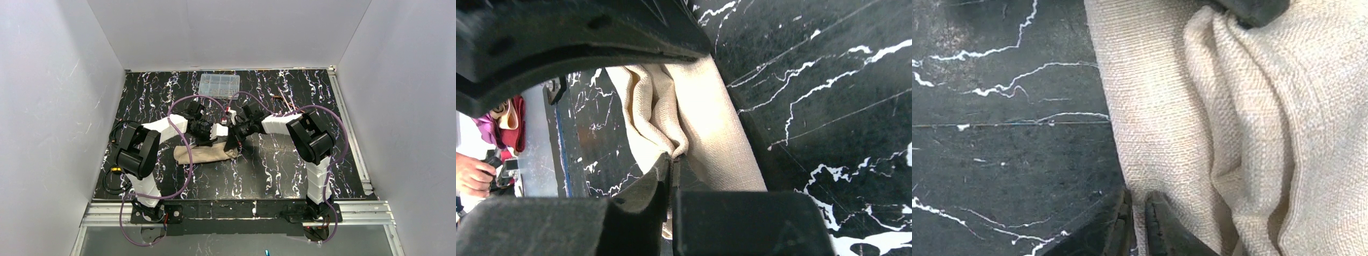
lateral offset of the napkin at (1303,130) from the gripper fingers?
It comes to 4.3 centimeters to the right.
